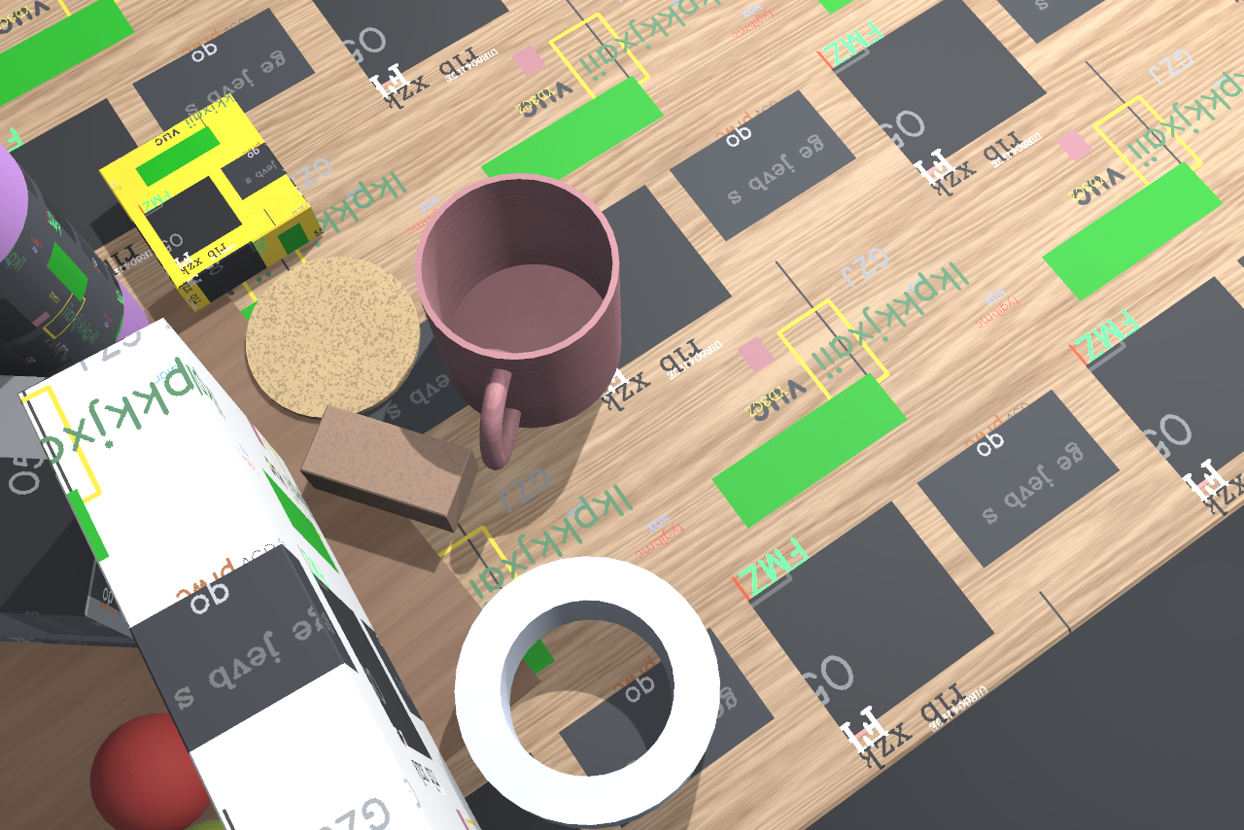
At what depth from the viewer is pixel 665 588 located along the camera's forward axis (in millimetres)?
604

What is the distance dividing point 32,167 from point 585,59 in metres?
0.305

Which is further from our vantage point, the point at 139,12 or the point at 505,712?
the point at 139,12

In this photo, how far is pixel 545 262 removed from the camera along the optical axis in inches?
27.71

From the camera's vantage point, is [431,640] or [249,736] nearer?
[249,736]

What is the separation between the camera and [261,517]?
0.477 metres

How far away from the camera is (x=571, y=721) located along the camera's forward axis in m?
0.634

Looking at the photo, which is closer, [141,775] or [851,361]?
[141,775]

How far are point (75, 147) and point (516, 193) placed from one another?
0.889 ft

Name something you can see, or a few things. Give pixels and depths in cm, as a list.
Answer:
- box (390, 467): 64.0 cm
- mug (522, 297): 70.0 cm

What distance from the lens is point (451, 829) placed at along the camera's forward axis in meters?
0.498

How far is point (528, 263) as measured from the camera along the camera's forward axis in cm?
70.6

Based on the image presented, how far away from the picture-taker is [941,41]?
753mm

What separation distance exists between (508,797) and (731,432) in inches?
8.35

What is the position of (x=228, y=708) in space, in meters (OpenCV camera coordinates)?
(-0.132, 0.098, 0.456)

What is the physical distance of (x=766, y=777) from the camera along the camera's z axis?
24.63 inches

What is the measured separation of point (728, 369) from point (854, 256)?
93 millimetres

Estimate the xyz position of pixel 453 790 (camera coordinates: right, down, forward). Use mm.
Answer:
(-73, 163, 589)
